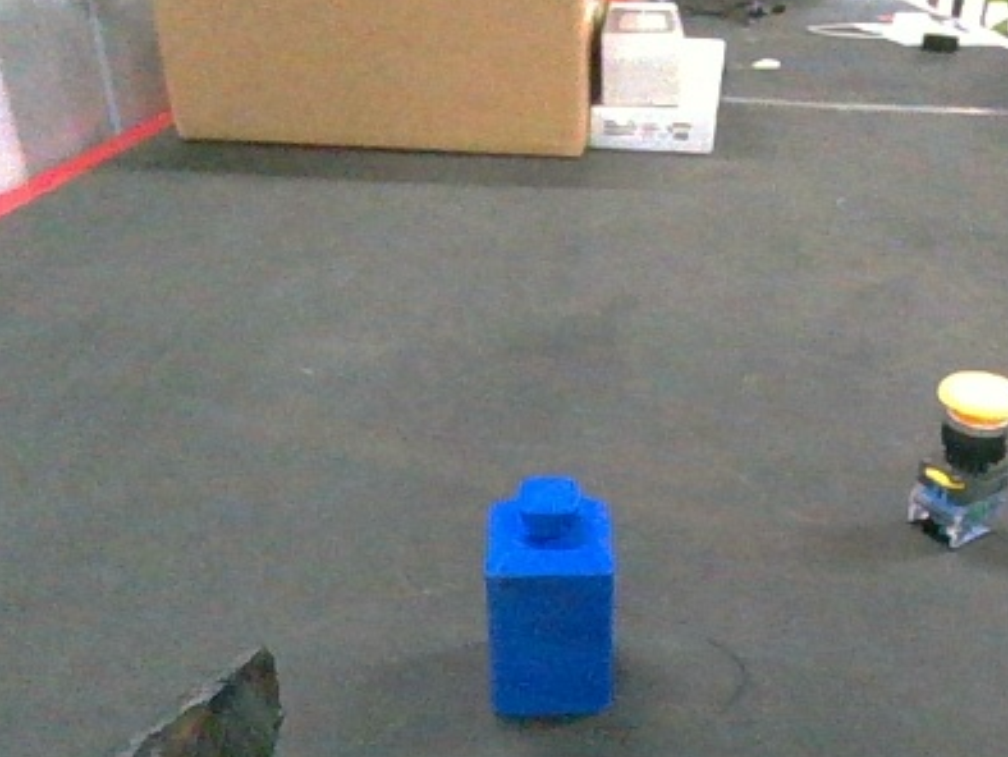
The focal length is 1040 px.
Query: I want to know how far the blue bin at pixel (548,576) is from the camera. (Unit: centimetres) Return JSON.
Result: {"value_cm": 37}
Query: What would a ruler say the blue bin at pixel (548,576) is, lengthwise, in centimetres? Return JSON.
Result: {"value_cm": 9}
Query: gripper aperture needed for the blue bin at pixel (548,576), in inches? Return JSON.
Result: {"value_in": 2}
